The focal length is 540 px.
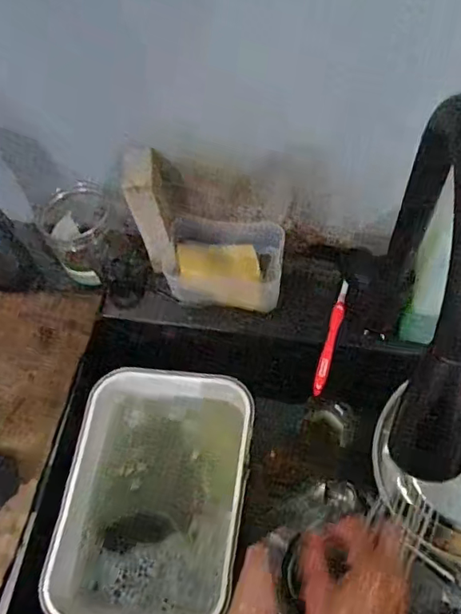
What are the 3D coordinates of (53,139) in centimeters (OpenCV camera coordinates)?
(-21.5, -20.5, 68.2)

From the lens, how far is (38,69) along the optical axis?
0.64 m

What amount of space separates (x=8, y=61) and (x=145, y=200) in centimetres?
21.9

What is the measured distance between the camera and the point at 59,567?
0.62 meters

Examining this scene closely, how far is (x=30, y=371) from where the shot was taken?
659mm

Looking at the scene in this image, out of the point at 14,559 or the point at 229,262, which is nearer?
the point at 14,559

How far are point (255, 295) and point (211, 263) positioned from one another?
0.224 feet

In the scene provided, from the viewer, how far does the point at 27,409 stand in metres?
0.64

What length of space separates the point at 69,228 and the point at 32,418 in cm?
24.7

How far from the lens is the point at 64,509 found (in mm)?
595

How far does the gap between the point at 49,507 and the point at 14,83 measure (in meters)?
0.47

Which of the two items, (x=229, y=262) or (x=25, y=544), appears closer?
(x=25, y=544)

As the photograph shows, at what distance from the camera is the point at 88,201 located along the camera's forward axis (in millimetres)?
711

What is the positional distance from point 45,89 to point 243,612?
1.965 ft

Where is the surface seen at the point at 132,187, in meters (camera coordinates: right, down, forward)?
(-0.101, -0.124, 0.570)

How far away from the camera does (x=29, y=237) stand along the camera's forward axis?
69.0cm

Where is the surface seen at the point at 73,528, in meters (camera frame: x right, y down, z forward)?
(-0.184, 0.262, 0.641)

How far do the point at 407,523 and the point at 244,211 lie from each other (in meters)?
0.39

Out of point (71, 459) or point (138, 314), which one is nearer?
point (71, 459)

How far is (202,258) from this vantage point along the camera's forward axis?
669 millimetres

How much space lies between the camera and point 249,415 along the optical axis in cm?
63.6
